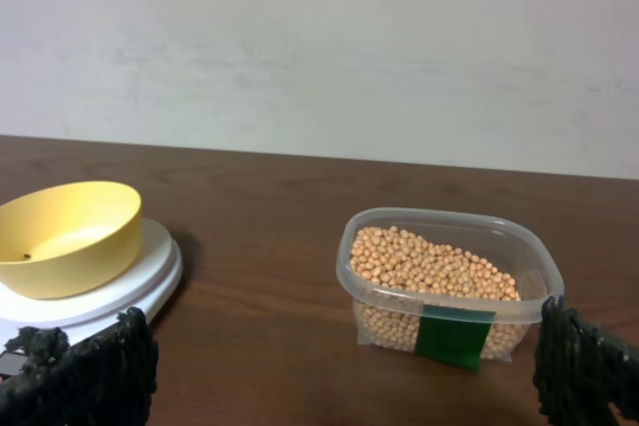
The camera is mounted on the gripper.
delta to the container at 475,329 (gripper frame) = Right: 9cm, down: 11cm and forward: 13cm.
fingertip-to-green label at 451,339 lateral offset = Right: 8cm.
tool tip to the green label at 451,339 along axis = 13cm.
